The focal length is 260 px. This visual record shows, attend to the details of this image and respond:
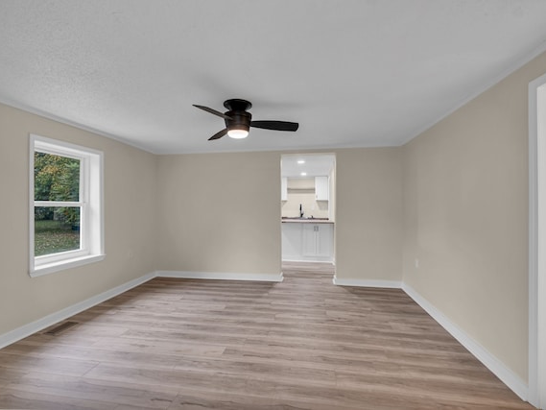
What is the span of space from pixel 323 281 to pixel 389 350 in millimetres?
2312

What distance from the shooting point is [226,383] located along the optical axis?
2.02 metres

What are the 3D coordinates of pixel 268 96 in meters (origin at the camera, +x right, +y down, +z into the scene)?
(-0.05, -1.01, 2.46)

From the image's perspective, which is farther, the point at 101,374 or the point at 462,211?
the point at 462,211

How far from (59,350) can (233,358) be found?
64.1 inches

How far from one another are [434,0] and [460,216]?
2073mm

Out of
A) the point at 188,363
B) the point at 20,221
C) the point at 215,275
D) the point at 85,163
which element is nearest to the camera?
the point at 188,363

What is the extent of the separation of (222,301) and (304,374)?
191 cm

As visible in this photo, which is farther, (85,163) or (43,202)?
(85,163)

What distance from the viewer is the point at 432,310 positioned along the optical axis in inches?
130

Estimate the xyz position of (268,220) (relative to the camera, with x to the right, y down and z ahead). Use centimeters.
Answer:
(-9, 28, 480)

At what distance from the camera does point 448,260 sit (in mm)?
2920

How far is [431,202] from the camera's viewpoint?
3.34 metres

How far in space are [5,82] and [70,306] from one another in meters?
2.52

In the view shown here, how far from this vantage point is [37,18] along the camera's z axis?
4.58 ft

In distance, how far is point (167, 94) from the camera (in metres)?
2.41

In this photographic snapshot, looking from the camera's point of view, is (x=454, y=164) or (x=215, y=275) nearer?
(x=454, y=164)

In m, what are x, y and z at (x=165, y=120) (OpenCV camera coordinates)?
(-1.30, -1.01, 3.15)

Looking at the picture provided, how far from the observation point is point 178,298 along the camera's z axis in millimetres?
3867

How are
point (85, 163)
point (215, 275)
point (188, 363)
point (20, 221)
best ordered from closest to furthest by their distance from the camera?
point (188, 363)
point (20, 221)
point (85, 163)
point (215, 275)

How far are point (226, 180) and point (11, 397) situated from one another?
3.72m

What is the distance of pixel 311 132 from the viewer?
373 centimetres

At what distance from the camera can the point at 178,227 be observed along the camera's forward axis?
5047mm
